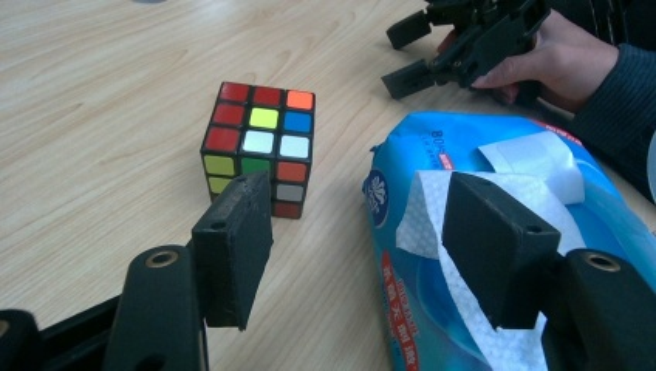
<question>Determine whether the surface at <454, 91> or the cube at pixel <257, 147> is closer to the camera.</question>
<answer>The cube at pixel <257, 147></answer>
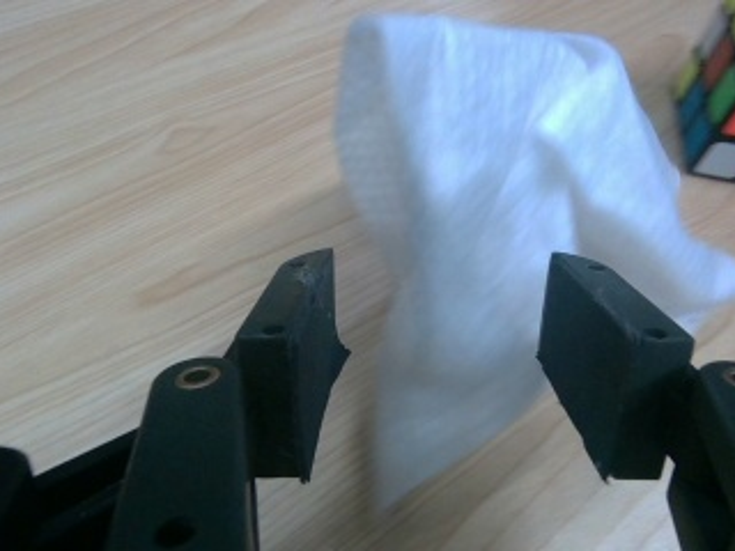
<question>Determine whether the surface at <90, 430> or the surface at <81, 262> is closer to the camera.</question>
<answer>The surface at <90, 430></answer>
